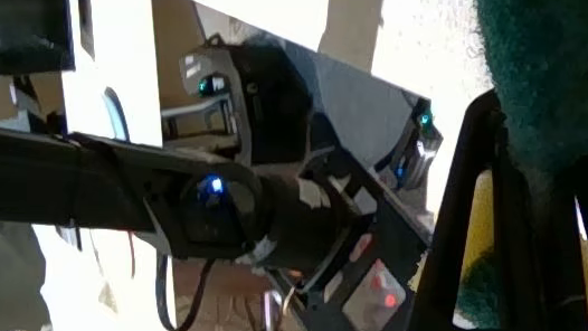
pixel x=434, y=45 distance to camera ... 0.52 meters
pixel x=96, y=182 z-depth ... 0.57 meters
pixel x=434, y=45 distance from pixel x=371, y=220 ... 0.21 meters
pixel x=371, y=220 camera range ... 0.68 meters
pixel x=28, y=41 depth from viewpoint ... 1.49 meters
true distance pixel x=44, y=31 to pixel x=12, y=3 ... 0.08 meters
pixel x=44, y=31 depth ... 1.48 meters
